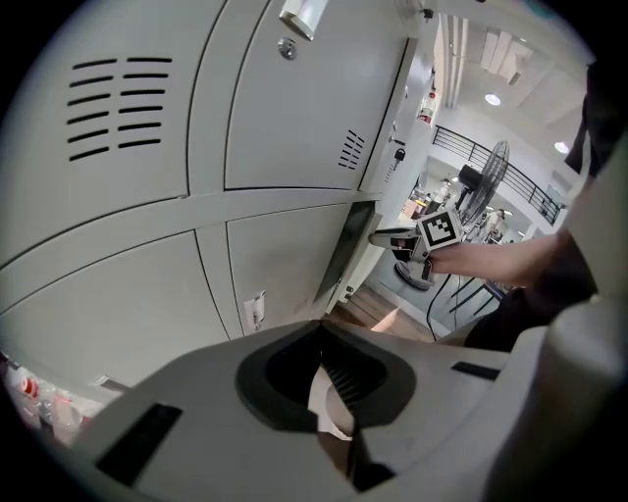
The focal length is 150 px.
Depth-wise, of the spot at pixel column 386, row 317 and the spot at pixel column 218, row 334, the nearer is the spot at pixel column 218, row 334.
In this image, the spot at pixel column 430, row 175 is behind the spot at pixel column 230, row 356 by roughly four thousand two hundred eighty millimetres.
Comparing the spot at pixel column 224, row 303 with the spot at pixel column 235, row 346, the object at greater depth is the spot at pixel column 224, row 303.
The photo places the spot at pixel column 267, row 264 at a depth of two hundred twenty-four millimetres.
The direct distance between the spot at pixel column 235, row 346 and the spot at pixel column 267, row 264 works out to one hundred sixty-five millimetres.
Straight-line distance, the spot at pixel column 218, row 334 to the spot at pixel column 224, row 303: eighty-three millimetres.
